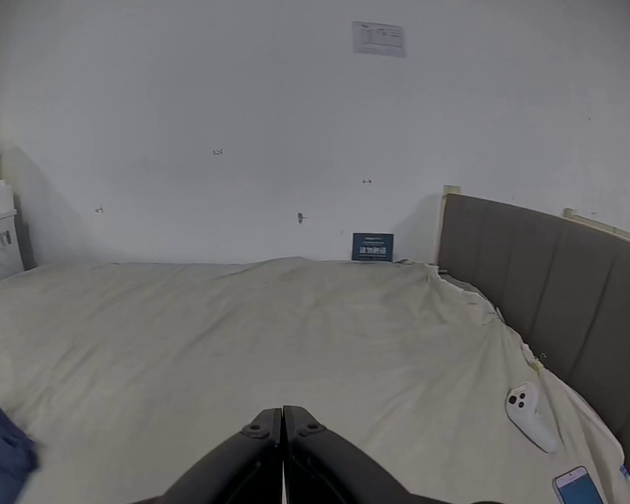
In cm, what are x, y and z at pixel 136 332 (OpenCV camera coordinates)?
(-42.3, 18.3, 57.7)

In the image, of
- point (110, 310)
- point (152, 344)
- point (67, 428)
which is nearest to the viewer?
point (67, 428)

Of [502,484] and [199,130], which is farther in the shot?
[199,130]

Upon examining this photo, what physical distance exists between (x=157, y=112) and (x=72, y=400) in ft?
3.794

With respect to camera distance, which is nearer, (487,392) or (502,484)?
(502,484)

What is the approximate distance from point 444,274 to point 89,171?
1632mm

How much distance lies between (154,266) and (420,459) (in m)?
1.157

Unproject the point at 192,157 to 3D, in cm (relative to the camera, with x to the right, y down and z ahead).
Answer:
(-50.4, -41.1, 110.7)

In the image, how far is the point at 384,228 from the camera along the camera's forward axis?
1.205 meters

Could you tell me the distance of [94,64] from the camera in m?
0.946

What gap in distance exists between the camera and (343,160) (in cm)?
113.4

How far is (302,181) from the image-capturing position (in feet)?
3.777

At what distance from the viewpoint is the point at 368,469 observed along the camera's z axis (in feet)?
0.195

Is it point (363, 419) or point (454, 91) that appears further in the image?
point (454, 91)

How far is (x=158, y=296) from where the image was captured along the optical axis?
0.784m

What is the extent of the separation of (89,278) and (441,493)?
1271 mm

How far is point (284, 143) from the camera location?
1110mm

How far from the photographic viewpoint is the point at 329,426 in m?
0.369

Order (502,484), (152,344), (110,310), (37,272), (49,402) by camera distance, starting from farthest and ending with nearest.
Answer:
(37,272)
(110,310)
(152,344)
(49,402)
(502,484)

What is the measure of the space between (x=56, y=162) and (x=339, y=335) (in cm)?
161.1

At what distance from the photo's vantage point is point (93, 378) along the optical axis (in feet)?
1.313

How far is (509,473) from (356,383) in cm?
29.5

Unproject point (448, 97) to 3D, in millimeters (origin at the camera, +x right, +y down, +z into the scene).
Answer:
(585, -677, 1066)
